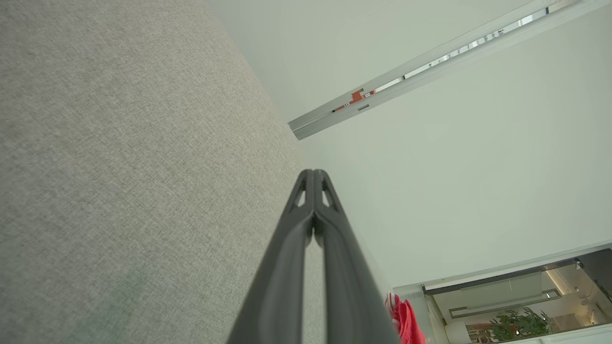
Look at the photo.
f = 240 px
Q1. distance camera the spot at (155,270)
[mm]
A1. Approximately 152 mm.

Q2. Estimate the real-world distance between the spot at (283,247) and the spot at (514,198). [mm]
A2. They're about 1058 mm apart.

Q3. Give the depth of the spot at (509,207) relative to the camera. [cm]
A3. I'd estimate 83.1 cm.

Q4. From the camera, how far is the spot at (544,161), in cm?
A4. Estimated at 72.4 cm.

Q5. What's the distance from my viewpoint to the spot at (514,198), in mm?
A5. The camera is 807 mm from the spot at (514,198).

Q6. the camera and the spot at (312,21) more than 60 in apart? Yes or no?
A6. no

